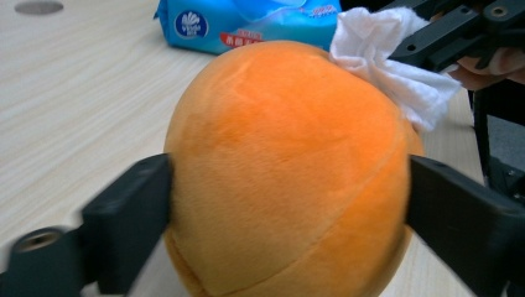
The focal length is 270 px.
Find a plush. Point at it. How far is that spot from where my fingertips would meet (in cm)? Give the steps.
Where the fingertips would meet: at (285, 166), depth ≈ 11.4 cm
Plush: at (292, 140), depth ≈ 7.5 cm
Ahead = object depth - fingertip depth = 7.5 - 11.4 = -3.9 cm
Right of the fingertips ≈ -0.1 cm
Down from the fingertips ≈ -1.0 cm
Total distance = sqrt(ahead^2 + right^2 + down^2) = sqrt((-3.9)^2 + (-0.1)^2 + (-1.0)^2) = 4.0 cm
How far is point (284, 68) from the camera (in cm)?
8.3
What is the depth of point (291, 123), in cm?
7.6
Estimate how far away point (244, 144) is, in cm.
7.6
